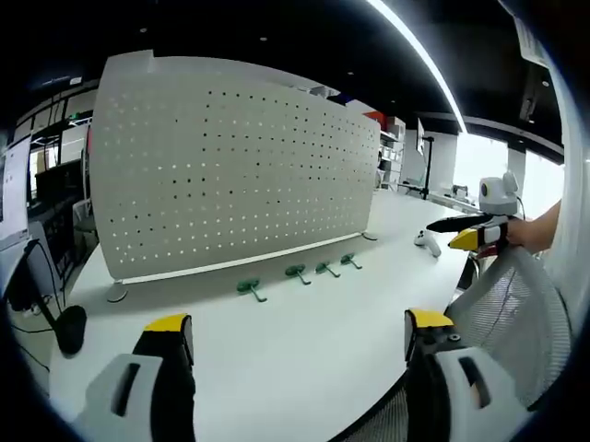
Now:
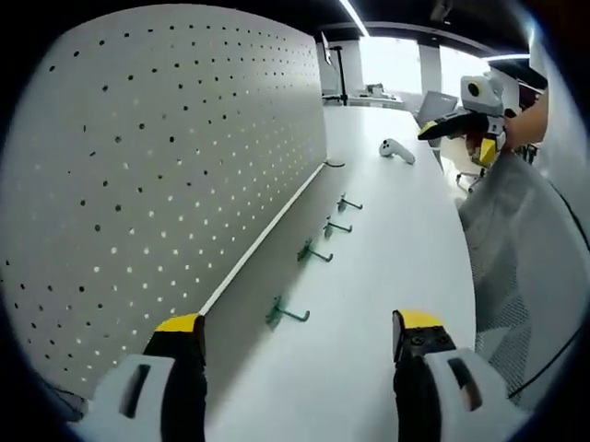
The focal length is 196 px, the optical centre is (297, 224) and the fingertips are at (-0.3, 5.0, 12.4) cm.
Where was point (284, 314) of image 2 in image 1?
[252, 292]
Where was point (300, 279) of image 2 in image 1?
[278, 283]
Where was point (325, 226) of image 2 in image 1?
[319, 265]
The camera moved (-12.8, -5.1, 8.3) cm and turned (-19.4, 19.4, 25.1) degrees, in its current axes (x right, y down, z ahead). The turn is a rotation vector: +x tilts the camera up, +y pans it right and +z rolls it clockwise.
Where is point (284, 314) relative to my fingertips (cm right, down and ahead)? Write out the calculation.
Same point in image 1: (252, 292)
Lens distortion: small
Corrected for the turn = (252, 292) rotated by (19.4, -19.4, -25.1) degrees = (204, 256)
Parallax in x = 204 - 284 = -80 px
Pixels from centre = 204 - 297 = -93 px
Depth = (focal length × move right - pixels from centre × move ahead) / parallax = (196 × (-12.8) - (-93) × 8.3) / (-80) = (-2508.8 - (-771.9)) / (-80) = -1736.9 / (-80) = 21.7 cm
Right of the camera ≈ -1.5 cm
Down from the camera ≈ 10.8 cm
Offset = (right, down, depth) - fingertips = (-1.5, 10.8, 21.7) - (-0.3, 5.0, 12.4) = (-1.2, 5.8, 9.3) cm
Between the fingers? no
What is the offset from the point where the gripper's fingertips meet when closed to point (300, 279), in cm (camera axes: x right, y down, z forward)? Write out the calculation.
Same point in image 1: (278, 283)
Lens distortion: small
Corrected for the turn = (278, 283) rotated by (19.4, -19.4, -25.1) degrees = (224, 236)
Parallax in x = 224 - 300 = -76 px
Pixels from centre = 224 - 297 = -73 px
Depth = (focal length × move right - pixels from centre × move ahead) / parallax = (196 × (-12.8) - (-73) × 8.3) / (-76) = (-2508.8 - (-605.9)) / (-76) = -1902.9 / (-76) = 25.0 cm
Right of the camera ≈ 0.3 cm
Down from the camera ≈ 7.2 cm
Offset = (right, down, depth) - fingertips = (0.3, 7.2, 25.0) - (-0.3, 5.0, 12.4) = (0.6, 2.2, 12.6) cm
Between the fingers? no
